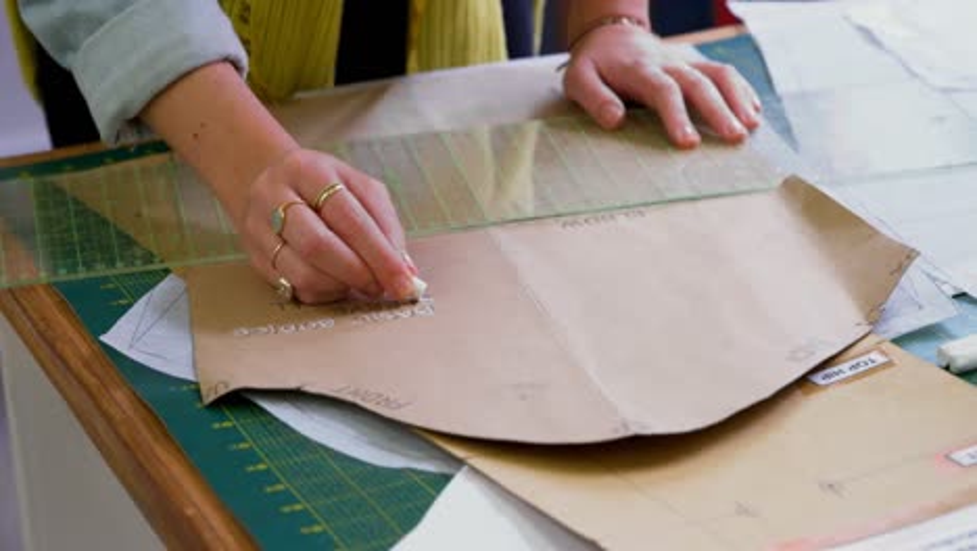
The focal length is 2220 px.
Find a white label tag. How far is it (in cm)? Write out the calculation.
Location: (848, 368)
Edges: (811, 380), (886, 355)
Span in the image = sqrt((886 - 811)**2 + (380 - 355)**2) = 79 px
Real span ~ 5.0 cm
Depth = focal length * real span / span in the image = 2220 * 5.0 / 79 = 140.5 cm
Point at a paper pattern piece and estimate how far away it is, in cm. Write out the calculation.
Location: (570, 318)
Edges: (195, 362), (896, 280)
Span in the image = sqrt((896 - 195)**2 + (362 - 280)**2) = 706 px
Real span ~ 46.1 cm
Depth = focal length * real span / span in the image = 2220 * 46.1 / 706 = 145.0 cm
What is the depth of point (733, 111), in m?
1.761
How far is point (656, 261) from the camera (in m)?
1.522
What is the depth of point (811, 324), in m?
1.433
